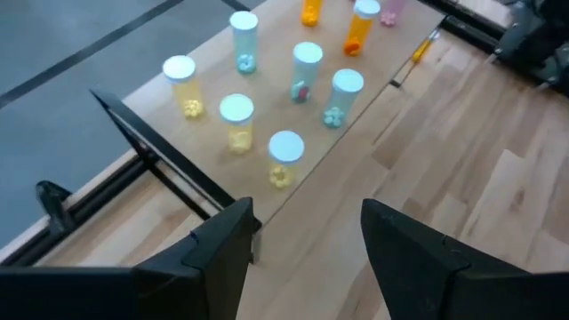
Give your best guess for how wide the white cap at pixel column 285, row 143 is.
Around 2.6cm across.
